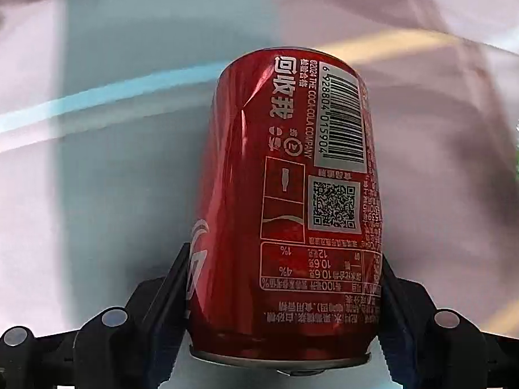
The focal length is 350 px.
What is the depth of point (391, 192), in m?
0.194
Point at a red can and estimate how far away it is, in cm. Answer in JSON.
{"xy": [283, 287], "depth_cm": 8.1}
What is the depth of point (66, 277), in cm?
14.2
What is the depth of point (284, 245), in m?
0.085
